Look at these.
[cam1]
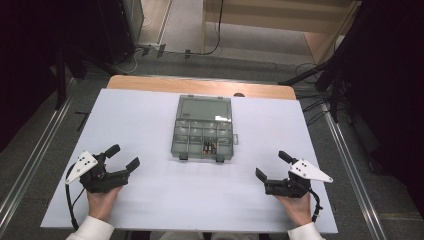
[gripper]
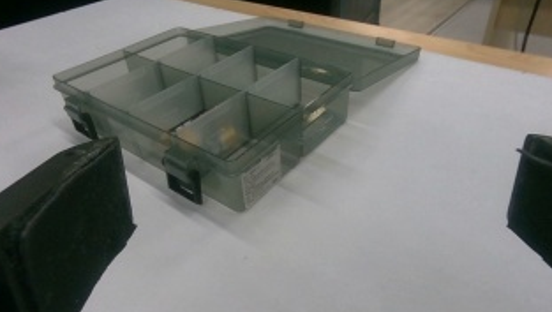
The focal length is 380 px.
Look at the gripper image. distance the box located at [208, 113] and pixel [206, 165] 42 millimeters
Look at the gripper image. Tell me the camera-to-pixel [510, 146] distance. 261 millimeters
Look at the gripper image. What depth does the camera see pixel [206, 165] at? 219 millimeters
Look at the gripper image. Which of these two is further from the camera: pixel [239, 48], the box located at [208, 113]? pixel [239, 48]
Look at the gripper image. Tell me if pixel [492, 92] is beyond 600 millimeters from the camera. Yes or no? no
